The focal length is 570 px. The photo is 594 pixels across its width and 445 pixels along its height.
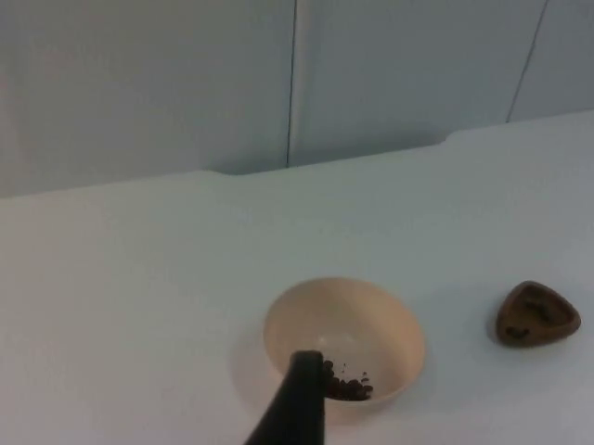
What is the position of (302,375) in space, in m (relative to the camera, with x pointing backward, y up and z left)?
(-0.103, -0.026, 0.000)

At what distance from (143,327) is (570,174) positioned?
0.68 meters

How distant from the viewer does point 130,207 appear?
2.444ft

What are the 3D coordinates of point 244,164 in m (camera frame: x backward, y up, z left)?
(-0.845, 0.101, 0.083)

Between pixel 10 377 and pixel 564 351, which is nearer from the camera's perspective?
pixel 10 377

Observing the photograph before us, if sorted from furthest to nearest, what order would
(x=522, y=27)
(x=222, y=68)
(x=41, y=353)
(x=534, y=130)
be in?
(x=534, y=130)
(x=522, y=27)
(x=222, y=68)
(x=41, y=353)

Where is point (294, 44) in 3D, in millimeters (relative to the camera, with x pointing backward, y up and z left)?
(-749, 248, 8)

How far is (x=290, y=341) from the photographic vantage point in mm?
562

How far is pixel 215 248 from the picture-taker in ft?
2.27

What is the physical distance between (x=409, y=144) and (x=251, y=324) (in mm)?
481

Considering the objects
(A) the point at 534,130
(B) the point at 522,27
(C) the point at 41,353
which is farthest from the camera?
(A) the point at 534,130

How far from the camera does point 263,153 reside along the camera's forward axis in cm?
84.4

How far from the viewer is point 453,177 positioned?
85.6cm

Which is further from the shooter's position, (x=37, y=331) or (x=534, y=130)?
(x=534, y=130)

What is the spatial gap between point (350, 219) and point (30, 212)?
407 mm

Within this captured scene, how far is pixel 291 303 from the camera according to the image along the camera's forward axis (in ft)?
1.81

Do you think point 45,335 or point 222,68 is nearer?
point 45,335

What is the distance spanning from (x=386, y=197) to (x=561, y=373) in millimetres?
326

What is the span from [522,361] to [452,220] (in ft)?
0.78

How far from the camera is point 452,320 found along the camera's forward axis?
2.058ft

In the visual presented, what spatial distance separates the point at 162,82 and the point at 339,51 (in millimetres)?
242

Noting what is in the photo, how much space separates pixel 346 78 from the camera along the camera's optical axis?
81.4cm

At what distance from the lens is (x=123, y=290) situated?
62.7 cm
